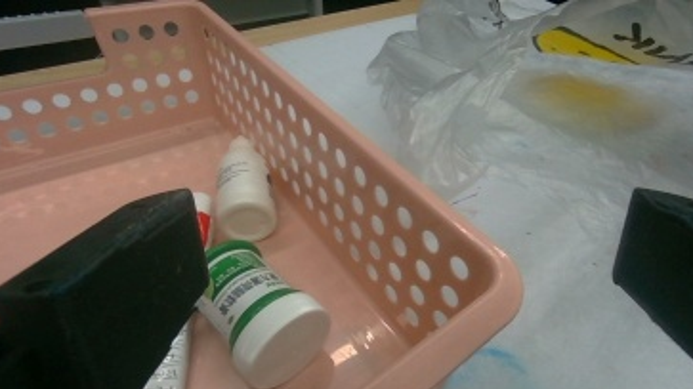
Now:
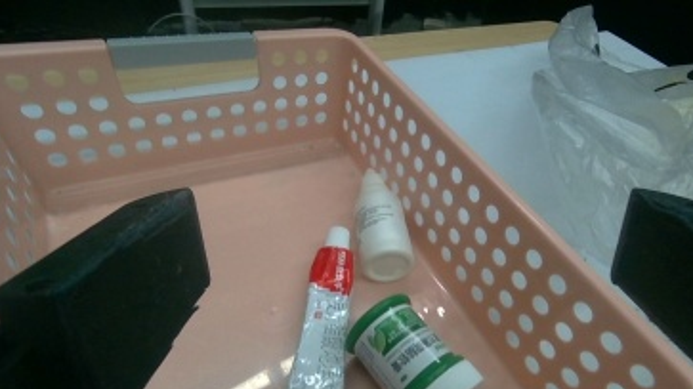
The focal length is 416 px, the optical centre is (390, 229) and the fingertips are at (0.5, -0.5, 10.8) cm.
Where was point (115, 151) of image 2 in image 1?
out of view
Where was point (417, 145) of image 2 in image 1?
[273, 106]
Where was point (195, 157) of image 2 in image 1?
[55, 150]
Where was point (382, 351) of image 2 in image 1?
[211, 297]
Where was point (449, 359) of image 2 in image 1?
[279, 293]
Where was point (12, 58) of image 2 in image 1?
out of view
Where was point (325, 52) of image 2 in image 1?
[173, 24]
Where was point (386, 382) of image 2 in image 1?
[219, 328]
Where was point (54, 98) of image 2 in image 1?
out of view
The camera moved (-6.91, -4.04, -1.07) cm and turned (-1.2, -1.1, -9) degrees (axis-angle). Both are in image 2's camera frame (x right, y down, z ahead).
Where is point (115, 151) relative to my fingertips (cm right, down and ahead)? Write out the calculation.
Match in image 1: out of view, so can't triangulate
Estimated depth ≈ 25.2 cm
Right of the camera ≈ -16.8 cm
Down from the camera ≈ -4.8 cm
From the fingertips = (right, down, depth) − fingertips = (-16.8, -4.8, 25.2) − (0.5, -0.5, 10.8) = (-17.3, -4.3, 14.4) cm
Would the fingertips close on that exact spot? no
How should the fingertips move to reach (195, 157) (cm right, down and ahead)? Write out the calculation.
Match in image 1: (55, 150)
Lens distortion: small
Without the rotation = (55, 150) rotated by (1.2, 1.1, 9) degrees = (83, 92)
Parallax in x = 83 − 195 = -112 px
Pixels from centre = 83 − 390 = -307 px
Depth = (focal length × move right − pixels from centre × move ahead) / parallax = (416 × (-6.91) − (-307) × (-1.07)) / (-112) = (-2874.56 − 328.49) / (-112) = -3203.05 / (-112) = 28.6 cm
Right of the camera = (x − centre x) × depth / focal length = (195 − 390) × 28.6 / 416 = -13.4 cm
Down from the camera = (y − centre y) × depth / focal length = (157 − 229) × 28.6 / 416 = -5.0 cm
From the fingertips = (right, down, depth) − fingertips = (-13.4, -5.0, 28.6) − (0.5, -0.5, 10.8) = (-13.9, -4.5, 17.8) cm
Would the fingertips close on that exact spot? no
